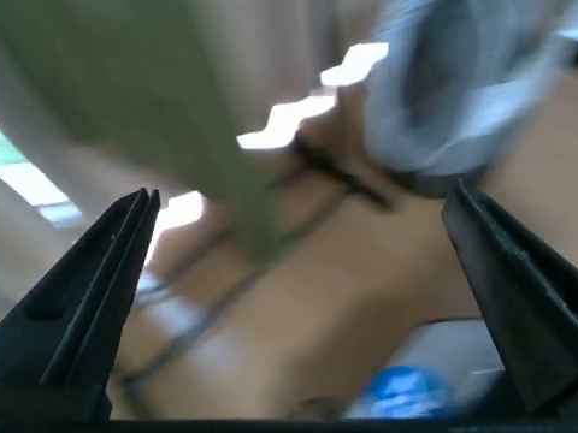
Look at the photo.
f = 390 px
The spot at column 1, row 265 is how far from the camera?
~0.819 m
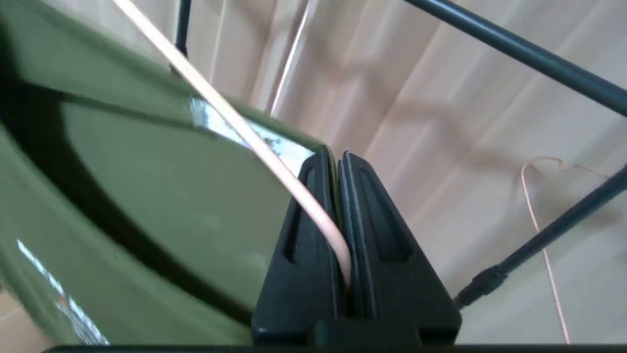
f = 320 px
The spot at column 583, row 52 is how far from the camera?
~0.517 m
